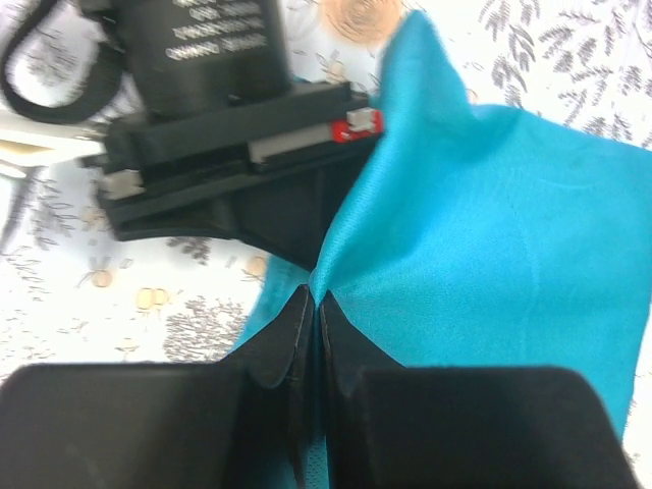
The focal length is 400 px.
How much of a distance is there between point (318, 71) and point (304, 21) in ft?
0.094

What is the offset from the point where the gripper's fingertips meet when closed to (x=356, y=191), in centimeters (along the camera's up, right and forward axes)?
(4.1, 1.7, 1.1)

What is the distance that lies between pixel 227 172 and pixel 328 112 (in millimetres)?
38

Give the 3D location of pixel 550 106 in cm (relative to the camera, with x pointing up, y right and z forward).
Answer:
(8.1, 13.3, 22.6)

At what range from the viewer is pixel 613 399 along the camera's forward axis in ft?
0.678

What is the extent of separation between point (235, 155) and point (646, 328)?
0.231m

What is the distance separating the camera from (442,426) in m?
0.030

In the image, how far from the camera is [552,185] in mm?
208

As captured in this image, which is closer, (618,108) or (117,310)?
(117,310)

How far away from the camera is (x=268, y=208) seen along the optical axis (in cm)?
15.5

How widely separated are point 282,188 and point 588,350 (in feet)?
0.585

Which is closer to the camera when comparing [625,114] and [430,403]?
[430,403]

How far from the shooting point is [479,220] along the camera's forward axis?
19.7 cm

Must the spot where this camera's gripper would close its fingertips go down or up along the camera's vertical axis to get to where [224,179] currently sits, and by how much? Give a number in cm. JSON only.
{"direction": "up", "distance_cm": 4.0}

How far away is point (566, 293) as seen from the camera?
0.201 meters

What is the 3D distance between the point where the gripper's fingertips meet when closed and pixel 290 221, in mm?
33

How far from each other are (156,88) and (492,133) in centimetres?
16.3

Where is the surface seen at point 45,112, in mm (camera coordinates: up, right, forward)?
(45, -91, 132)

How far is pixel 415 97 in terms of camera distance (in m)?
0.163

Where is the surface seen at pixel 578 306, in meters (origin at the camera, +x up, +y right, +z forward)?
(-0.030, 0.133, 0.203)

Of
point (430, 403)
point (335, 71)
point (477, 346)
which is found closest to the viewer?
point (430, 403)

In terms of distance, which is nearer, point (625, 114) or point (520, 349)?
point (520, 349)

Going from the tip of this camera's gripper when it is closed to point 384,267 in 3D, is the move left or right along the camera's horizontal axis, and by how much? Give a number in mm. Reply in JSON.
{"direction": "right", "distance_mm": 32}

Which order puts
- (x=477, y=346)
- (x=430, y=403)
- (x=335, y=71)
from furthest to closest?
(x=335, y=71), (x=477, y=346), (x=430, y=403)

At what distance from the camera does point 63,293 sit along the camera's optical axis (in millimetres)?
201

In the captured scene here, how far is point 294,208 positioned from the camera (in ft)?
0.524

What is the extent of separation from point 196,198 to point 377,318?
100 millimetres
